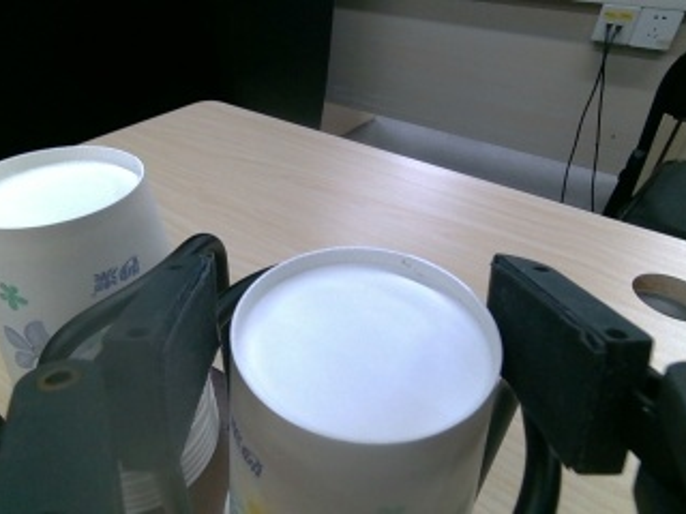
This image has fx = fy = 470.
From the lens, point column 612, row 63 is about 124.0 cm away.
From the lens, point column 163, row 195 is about 40.8 cm away.
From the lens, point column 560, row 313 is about 7.9 cm away.
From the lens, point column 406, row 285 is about 9.8 cm away.
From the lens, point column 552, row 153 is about 143.0 cm away.
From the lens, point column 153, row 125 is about 53.6 cm away.
